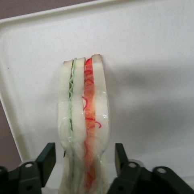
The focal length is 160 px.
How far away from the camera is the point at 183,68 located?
18.9 cm

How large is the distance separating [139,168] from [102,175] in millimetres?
63

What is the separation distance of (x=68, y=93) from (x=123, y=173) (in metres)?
0.088

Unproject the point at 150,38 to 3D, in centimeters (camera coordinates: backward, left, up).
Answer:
(-18.2, -6.2, 6.8)

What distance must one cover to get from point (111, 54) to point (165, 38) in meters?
0.064

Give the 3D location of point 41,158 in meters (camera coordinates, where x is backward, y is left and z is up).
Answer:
(-0.124, 0.044, -0.049)

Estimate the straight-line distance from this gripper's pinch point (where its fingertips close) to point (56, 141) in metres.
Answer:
0.077

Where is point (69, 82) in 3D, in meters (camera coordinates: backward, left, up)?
(-0.164, 0.028, 0.015)

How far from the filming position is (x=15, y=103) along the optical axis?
0.691 ft

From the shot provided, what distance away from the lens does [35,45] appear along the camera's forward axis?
0.190 metres

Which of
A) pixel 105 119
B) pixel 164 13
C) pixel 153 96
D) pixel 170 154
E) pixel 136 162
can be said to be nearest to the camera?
pixel 136 162

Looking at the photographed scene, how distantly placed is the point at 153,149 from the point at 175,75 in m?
0.105

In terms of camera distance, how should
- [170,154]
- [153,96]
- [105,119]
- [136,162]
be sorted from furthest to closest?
[170,154]
[153,96]
[105,119]
[136,162]

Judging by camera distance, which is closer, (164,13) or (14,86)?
(164,13)

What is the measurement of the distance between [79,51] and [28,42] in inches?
2.45

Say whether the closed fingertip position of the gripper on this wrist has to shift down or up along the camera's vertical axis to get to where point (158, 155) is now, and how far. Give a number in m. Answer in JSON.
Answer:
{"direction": "down", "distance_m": 0.029}

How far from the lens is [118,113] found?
0.682 feet

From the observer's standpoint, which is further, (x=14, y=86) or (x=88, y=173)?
(x=14, y=86)

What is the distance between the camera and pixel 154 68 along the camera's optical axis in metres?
0.191

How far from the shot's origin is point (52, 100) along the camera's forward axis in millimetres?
207

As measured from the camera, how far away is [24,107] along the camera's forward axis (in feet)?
0.695

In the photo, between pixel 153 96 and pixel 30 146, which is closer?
pixel 153 96

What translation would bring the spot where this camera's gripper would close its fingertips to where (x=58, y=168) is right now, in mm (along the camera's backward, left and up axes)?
(-73, 46, -54)

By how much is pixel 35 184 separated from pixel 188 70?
0.641 feet

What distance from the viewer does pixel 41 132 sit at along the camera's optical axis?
22.1 centimetres

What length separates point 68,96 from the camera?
0.152m

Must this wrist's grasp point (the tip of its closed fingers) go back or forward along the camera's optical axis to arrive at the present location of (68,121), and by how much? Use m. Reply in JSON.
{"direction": "back", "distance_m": 0.021}
